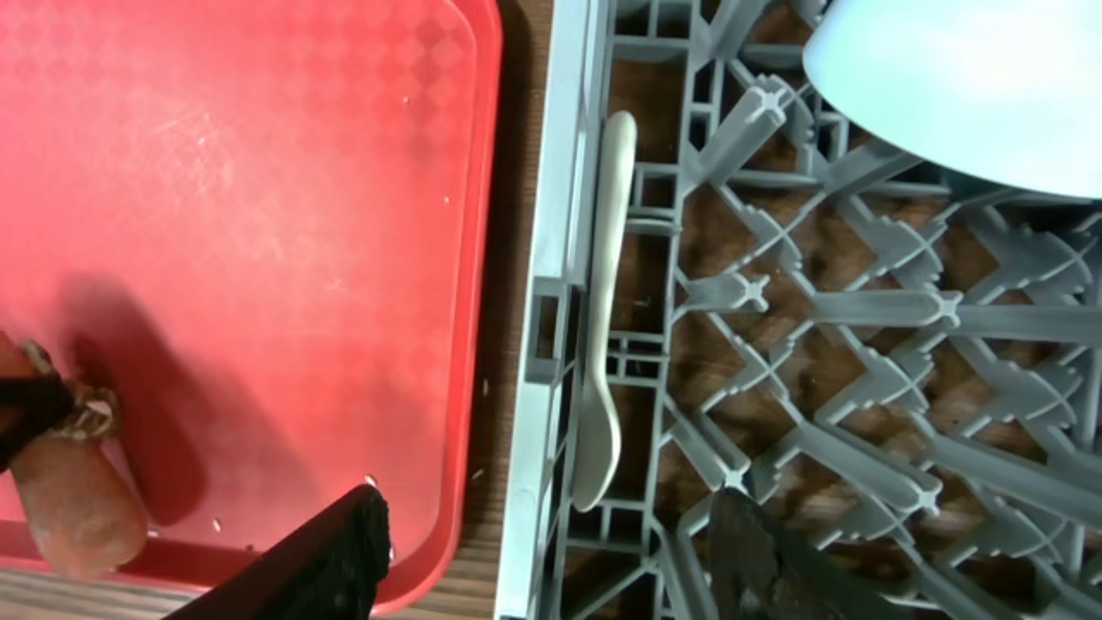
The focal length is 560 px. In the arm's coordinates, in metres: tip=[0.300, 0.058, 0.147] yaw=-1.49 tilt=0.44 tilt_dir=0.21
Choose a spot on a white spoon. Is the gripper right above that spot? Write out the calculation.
White spoon: at (598, 422)
Going straight down, the gripper lands at: (558, 439)
Gap right in the picture ≈ 0.012 m
Gap up in the picture ≈ -0.009 m, ignoring height (the point only appears above the landing spot because of the viewpoint)
Picture right, in the arm's axes = (cos(yaw), sin(yaw)) = (cos(-1.49), sin(-1.49)) = (0.081, -0.997)
Picture up, in the arm's axes = (-sin(yaw), cos(yaw)) = (0.997, 0.081)
Move = gap right * picture right + gap up * picture up = 0.012 * (0.081, -0.997) + (-0.009) * (0.997, 0.081) = (-0.008, -0.013) m
Goal = tip + move = (0.300, 0.058) + (-0.008, -0.013) = (0.292, 0.045) m
Length of the move = sqrt((-0.008)^2 + (-0.013)^2) = 0.015 m
Lined up (within 0.02 m)? 0.015 < 0.02, so yes
